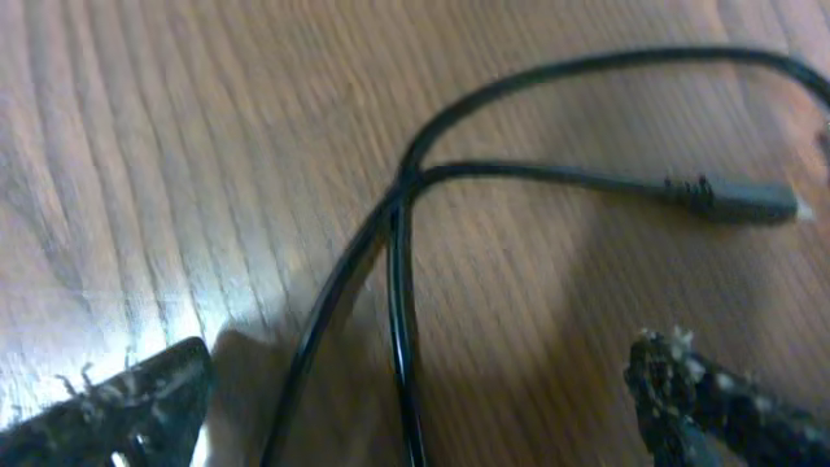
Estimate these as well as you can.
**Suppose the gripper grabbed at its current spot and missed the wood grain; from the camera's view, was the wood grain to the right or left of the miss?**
left

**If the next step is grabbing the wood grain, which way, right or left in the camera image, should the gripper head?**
left

